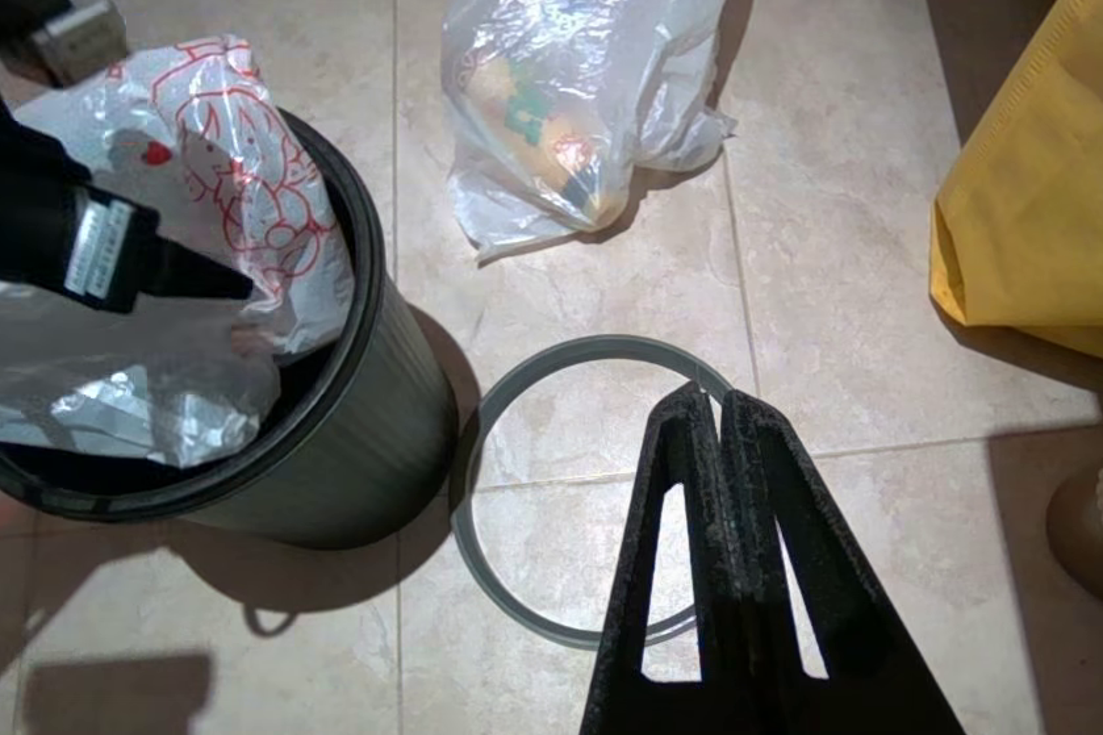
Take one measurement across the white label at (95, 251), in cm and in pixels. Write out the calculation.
Actual span: about 3.7 cm
Edges: (83, 294), (110, 202)
Span in the image = sqrt((110 - 83)^2 + (294 - 202)^2) = 96 px
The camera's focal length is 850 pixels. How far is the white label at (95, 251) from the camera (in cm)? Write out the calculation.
Distance from the camera = focal length * actual span / span in the image = 850 * 3.7 / 96 = 32.8 cm
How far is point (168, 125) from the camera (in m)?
0.397
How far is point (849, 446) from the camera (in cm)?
69.6
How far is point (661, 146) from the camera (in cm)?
70.5
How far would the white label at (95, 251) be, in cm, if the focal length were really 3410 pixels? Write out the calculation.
Distance from the camera = focal length * actual span / span in the image = 3410 * 3.7 / 96 = 131.4 cm
